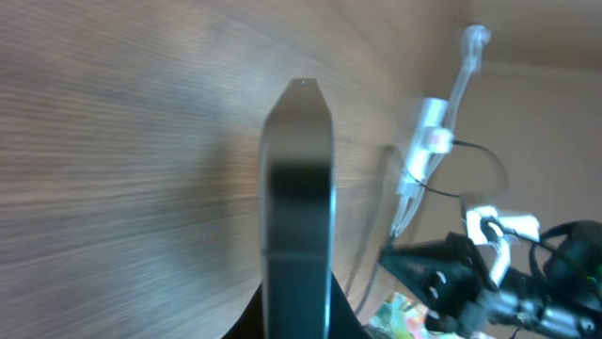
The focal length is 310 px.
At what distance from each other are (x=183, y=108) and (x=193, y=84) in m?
0.014

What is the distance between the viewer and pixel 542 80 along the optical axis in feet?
2.741

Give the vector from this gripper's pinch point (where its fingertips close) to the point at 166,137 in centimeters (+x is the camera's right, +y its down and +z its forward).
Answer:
(-6.9, -5.1, 6.3)

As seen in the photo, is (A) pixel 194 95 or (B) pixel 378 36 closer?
(A) pixel 194 95

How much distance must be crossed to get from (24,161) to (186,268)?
0.364ft

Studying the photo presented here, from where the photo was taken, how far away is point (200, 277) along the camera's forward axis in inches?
8.25

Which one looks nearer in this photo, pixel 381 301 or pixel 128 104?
pixel 128 104

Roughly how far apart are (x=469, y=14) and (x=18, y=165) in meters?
0.841

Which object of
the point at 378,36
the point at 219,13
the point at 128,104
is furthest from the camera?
the point at 378,36

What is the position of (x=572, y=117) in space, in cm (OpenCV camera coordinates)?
(71.8, -14.1, 80.2)

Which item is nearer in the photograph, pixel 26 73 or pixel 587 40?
pixel 26 73

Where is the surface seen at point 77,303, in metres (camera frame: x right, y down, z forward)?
(-0.107, 0.064, 0.144)

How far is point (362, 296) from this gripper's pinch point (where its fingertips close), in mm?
576

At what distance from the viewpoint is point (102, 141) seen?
0.436 ft

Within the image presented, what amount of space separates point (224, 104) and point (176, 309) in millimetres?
136

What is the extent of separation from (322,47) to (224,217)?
0.157 m

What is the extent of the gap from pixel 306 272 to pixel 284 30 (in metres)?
0.193

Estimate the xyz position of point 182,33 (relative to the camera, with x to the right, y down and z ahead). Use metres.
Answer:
(-0.059, -0.067, 0.150)

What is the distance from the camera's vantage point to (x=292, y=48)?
221mm

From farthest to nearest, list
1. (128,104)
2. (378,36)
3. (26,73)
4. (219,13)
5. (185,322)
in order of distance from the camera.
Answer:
(378,36) → (185,322) → (219,13) → (128,104) → (26,73)

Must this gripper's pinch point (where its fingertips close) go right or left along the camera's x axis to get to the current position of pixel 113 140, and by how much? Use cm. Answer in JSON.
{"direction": "left", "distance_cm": 8.4}

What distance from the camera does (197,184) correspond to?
0.184 metres

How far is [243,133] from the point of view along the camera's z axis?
0.669ft

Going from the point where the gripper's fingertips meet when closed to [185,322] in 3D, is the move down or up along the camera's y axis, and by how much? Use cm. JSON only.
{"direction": "down", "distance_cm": 7.2}

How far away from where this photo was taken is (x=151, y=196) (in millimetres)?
161

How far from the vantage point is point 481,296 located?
295 mm

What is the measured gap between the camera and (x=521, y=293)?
29.7 centimetres
